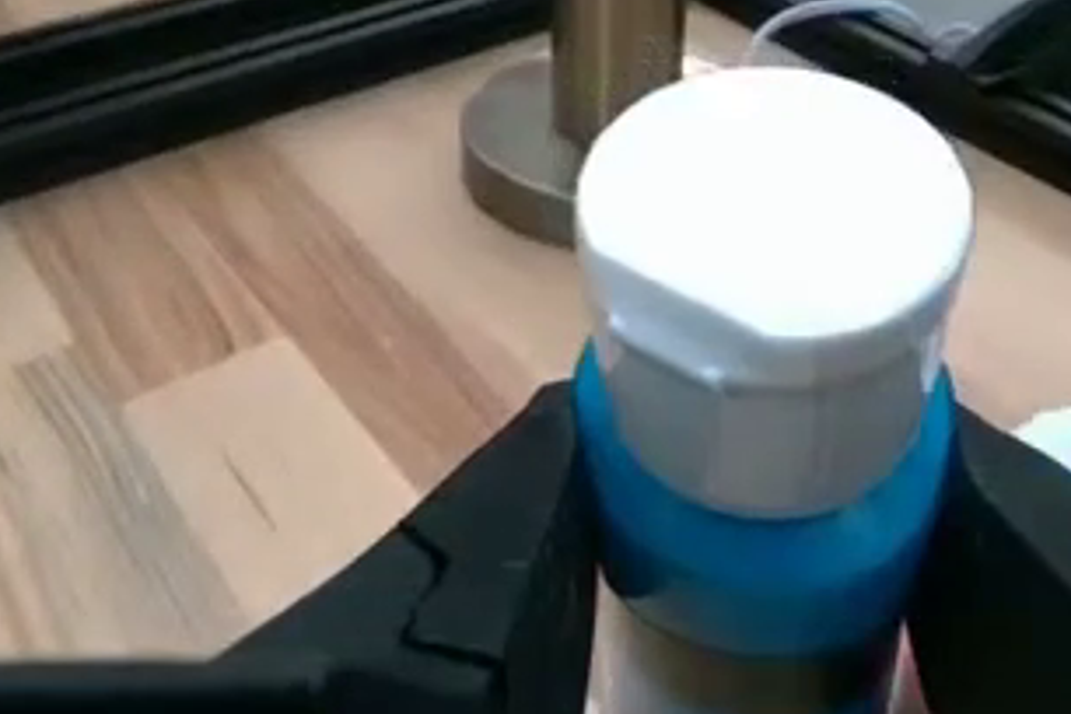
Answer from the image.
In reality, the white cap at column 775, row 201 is 2.5 cm wide.
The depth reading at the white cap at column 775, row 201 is 8.1 cm.
